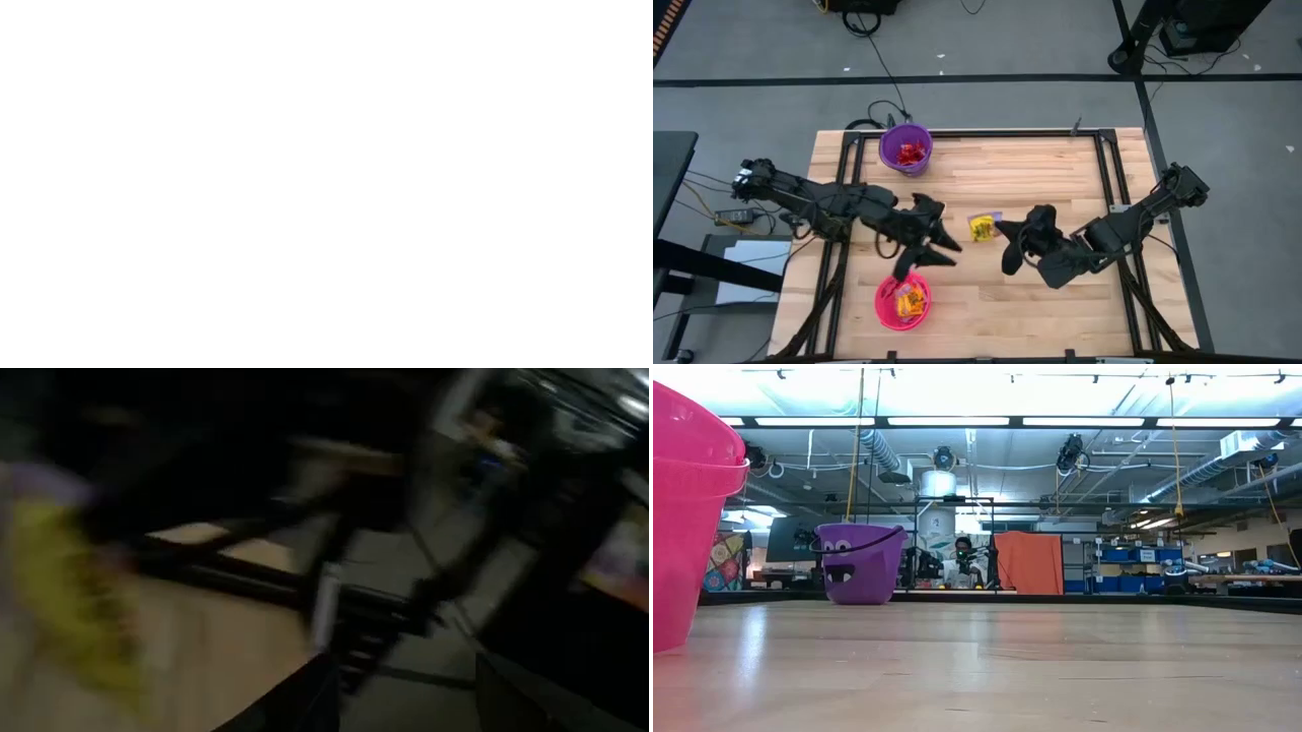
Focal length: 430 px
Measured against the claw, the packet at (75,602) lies left.
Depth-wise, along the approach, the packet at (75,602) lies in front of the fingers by 38 mm.
